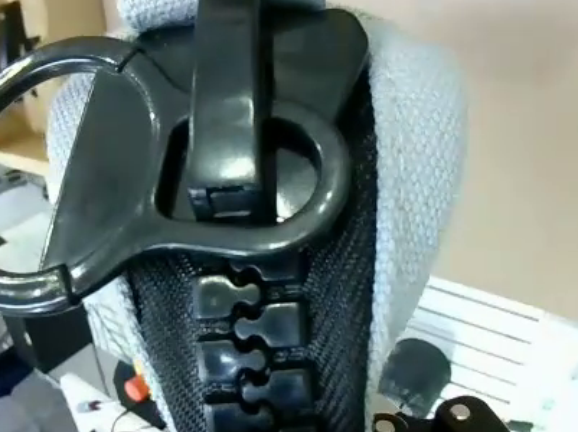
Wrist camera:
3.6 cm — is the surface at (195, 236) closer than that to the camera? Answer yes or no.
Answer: no
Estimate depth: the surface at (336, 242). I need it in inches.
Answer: Roughly 2.6 in.
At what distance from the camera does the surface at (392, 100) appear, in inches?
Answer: Maybe 2.9 in.
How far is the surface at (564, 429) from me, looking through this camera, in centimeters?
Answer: Roughly 42.7 cm.
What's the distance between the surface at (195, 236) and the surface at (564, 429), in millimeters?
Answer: Close to 500 mm.
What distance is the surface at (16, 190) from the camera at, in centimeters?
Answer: It's 221.9 cm away.
